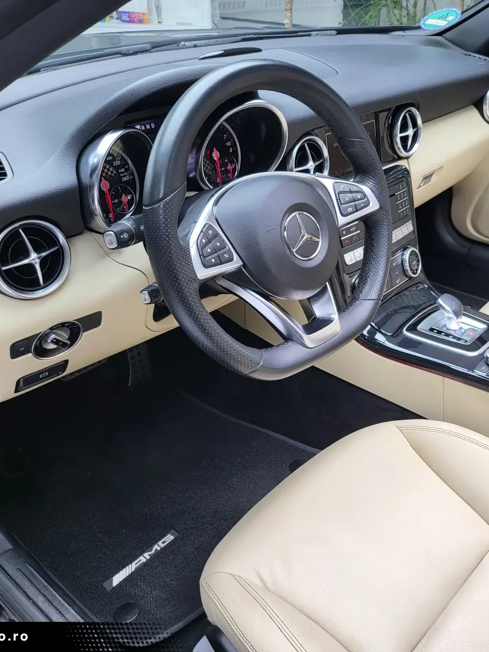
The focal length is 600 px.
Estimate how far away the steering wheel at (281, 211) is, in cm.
73.9
